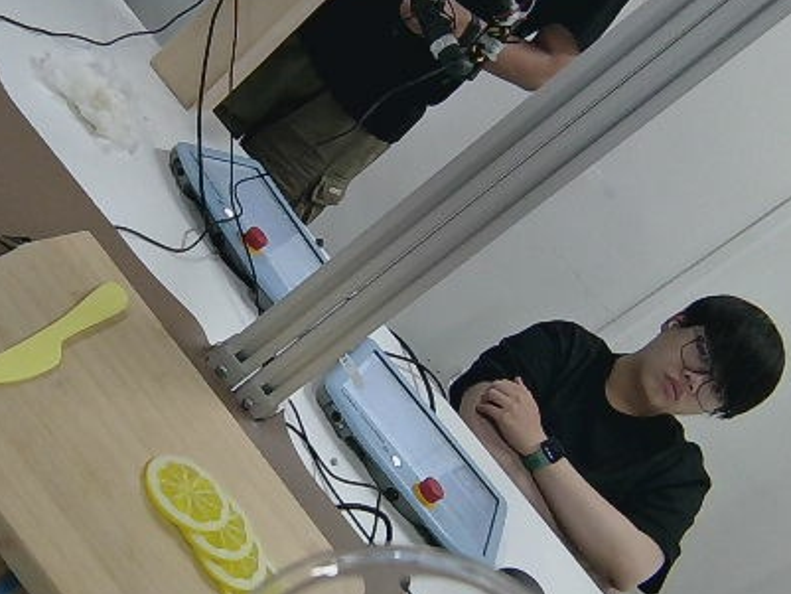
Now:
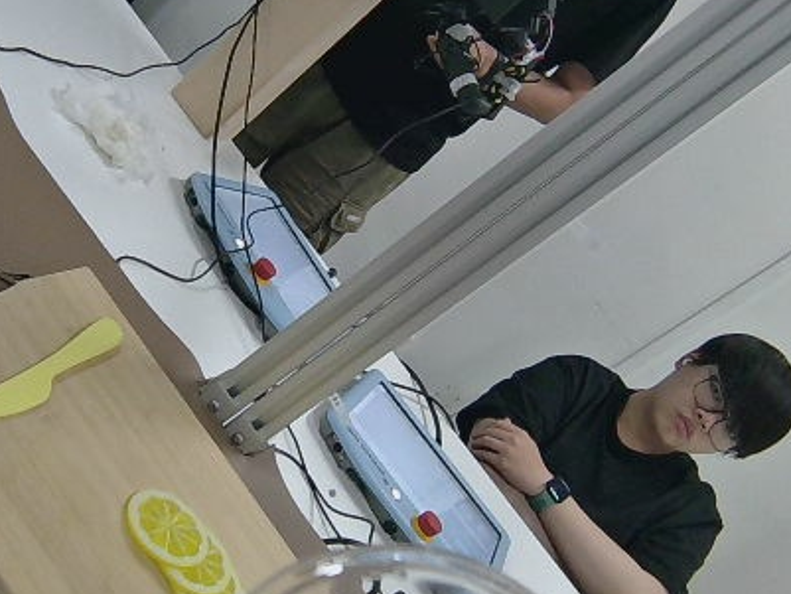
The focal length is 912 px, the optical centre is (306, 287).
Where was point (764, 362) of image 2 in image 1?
[749, 322]
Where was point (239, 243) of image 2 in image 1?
[229, 213]
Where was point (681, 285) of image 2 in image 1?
[657, 250]
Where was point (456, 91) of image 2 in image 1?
[438, 54]
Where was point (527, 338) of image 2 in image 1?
[506, 308]
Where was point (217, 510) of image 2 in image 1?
[234, 475]
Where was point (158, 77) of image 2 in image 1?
[137, 46]
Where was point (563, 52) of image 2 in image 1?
[543, 15]
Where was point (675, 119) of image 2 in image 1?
[694, 60]
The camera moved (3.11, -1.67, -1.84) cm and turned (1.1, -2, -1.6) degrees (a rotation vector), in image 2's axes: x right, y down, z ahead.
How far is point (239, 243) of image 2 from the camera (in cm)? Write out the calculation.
Same point in image 1: (229, 213)
Lens distortion: small
Without the rotation = (229, 213) rotated by (-1.1, 2, 1.6) degrees = (263, 229)
Shift in x = 263 - 239 = 24 px
Pixels from centre = 263 - 306 = -43 px
Depth = (focal length * move right - pixels from centre * move ahead) / shift = (912 * 3.11 - (-43) * (-1.84)) / 24 = (2836.32 - 79.12) / 24 = 2757.2 / 24 = 114.9 cm
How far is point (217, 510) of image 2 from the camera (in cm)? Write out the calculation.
Same point in image 1: (234, 475)
Lens distortion: small
Without the rotation = (234, 475) rotated by (-1.1, 2, 1.6) degrees = (260, 491)
Shift in x = 260 - 217 = 43 px
Pixels from centre = 260 - 306 = -46 px
Depth = (focal length * move right - pixels from centre * move ahead) / shift = (912 * 3.11 - (-46) * (-1.84)) / 43 = (2836.32 - 84.64) / 43 = 2751.68 / 43 = 64.0 cm
